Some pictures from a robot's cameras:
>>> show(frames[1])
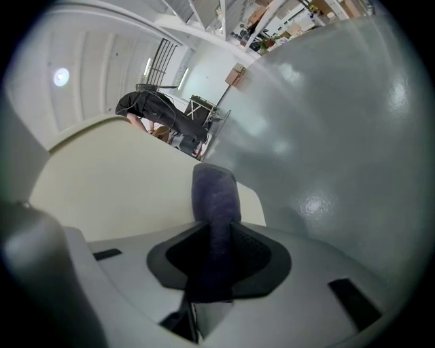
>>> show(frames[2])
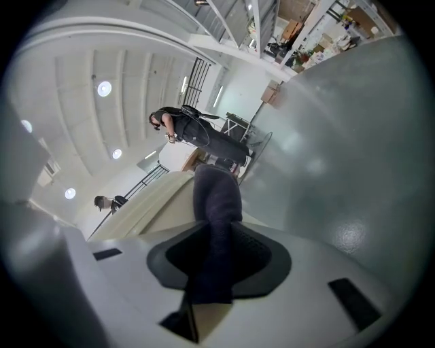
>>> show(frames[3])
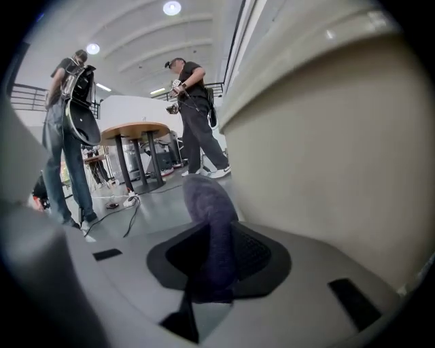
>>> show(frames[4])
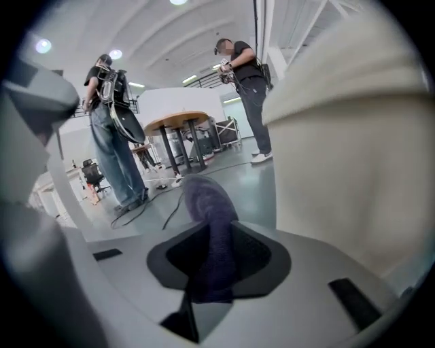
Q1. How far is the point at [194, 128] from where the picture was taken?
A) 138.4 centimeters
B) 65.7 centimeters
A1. A

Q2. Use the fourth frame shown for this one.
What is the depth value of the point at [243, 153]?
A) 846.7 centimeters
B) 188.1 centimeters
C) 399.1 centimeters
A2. B

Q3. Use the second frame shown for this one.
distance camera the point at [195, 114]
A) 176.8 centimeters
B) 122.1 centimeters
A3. B

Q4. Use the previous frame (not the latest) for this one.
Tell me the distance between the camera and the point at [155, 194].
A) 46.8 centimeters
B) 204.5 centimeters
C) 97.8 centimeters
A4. C

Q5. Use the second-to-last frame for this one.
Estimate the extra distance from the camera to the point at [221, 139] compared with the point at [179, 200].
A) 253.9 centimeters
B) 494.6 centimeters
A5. B

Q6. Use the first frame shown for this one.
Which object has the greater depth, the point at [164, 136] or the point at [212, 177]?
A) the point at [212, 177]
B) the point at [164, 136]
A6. B

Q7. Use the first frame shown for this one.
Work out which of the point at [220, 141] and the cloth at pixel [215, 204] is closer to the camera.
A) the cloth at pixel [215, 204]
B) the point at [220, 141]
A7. A

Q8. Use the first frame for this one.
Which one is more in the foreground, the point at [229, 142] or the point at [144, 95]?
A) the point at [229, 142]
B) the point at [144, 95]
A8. A

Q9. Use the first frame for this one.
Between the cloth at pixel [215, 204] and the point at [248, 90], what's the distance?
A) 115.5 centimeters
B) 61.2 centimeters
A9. A

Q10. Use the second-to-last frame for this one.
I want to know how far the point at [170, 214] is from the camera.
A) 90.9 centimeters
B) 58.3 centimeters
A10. B

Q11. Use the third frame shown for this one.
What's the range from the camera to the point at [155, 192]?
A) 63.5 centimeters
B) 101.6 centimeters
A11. B

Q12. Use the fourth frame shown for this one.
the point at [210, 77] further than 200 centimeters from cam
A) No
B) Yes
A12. B

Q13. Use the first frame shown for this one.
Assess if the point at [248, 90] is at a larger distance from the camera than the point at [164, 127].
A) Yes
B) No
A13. B

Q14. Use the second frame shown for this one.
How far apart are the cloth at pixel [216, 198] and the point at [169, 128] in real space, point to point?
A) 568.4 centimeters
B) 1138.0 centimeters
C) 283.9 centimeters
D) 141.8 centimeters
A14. D

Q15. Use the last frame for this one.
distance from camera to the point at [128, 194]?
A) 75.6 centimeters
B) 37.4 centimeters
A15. A

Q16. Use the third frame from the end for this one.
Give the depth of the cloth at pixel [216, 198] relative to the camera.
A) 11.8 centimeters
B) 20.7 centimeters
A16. A

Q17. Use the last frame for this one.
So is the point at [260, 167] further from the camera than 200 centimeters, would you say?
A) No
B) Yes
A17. A

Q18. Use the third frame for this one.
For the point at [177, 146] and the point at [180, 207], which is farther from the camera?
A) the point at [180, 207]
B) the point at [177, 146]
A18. B

